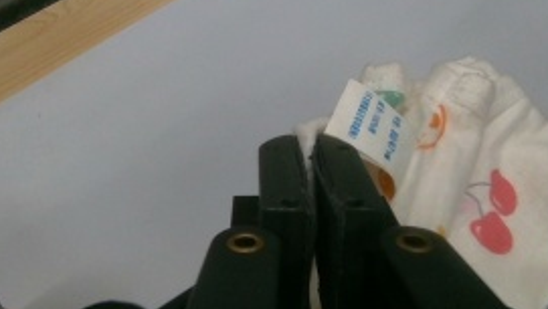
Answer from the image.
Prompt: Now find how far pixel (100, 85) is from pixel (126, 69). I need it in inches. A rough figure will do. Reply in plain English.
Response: Best guess: 1 in.

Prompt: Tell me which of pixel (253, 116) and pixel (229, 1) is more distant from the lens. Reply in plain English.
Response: Pixel (229, 1), by depth.

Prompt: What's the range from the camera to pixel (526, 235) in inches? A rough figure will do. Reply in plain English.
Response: Maybe 5 in.

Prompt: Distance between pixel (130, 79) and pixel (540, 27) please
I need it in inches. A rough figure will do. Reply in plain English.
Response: About 13 in.

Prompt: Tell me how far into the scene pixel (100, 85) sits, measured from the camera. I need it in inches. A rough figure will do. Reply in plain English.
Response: It's roughly 13 in from the lens.

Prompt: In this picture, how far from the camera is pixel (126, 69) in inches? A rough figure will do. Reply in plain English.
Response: Somewhere near 14 in.

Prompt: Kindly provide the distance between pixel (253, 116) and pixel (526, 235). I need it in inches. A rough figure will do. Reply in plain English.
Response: 9 in or so.

